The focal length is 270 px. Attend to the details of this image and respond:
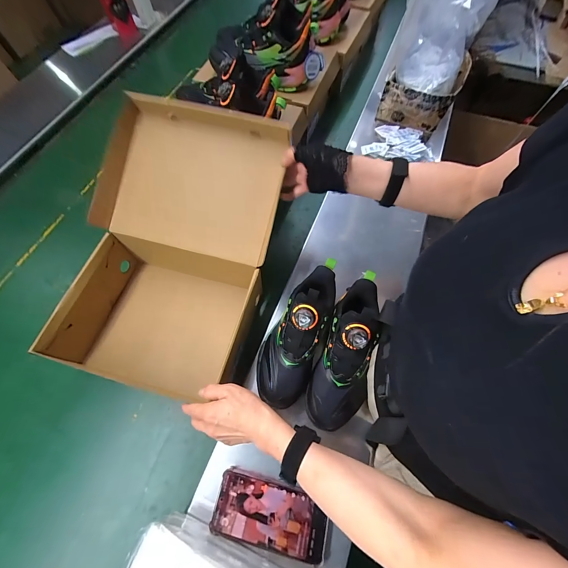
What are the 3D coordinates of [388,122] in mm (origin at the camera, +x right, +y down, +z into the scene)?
(287, -445, 734)

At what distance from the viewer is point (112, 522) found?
420 millimetres

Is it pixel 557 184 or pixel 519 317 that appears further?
pixel 557 184

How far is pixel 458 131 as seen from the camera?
104.7 cm

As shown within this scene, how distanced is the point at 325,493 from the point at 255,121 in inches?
21.19

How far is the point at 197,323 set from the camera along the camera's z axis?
21.04 inches

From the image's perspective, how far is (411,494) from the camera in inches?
10.06

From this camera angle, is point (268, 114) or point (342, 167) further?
point (268, 114)

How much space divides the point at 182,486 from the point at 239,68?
0.742 metres

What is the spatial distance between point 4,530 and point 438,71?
123.1cm

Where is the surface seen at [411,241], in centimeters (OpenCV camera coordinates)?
(28.9, -9.6, 60.3)

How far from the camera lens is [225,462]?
18.88 inches

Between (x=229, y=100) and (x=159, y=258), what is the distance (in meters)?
0.331

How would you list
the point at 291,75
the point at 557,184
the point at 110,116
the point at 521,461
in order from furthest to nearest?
the point at 110,116 > the point at 291,75 > the point at 557,184 > the point at 521,461

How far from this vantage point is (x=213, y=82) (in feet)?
1.751

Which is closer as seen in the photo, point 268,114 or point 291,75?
point 268,114

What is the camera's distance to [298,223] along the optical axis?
2.141 ft

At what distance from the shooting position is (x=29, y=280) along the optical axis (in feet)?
1.957

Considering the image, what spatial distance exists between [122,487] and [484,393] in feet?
1.793

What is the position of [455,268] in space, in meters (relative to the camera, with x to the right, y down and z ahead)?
(0.145, -0.013, 0.225)

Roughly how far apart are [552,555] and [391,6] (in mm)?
1520

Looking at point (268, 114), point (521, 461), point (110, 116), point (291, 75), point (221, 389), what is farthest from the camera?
point (110, 116)

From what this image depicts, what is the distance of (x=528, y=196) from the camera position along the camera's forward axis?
0.200 meters
